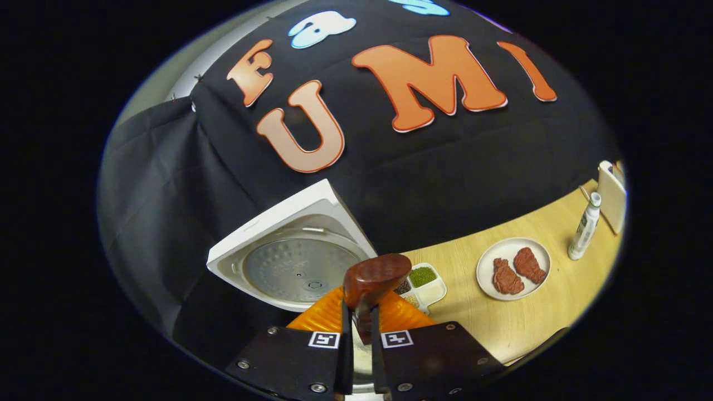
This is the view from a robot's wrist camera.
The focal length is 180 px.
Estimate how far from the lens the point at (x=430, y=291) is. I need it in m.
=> 0.377 m
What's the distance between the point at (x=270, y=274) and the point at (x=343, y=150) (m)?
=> 0.417 m
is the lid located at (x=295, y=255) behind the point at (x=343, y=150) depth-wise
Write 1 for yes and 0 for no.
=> 0
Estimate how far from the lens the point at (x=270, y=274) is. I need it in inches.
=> 8.2 in
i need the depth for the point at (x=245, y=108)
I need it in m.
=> 0.459 m
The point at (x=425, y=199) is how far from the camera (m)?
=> 0.538 m
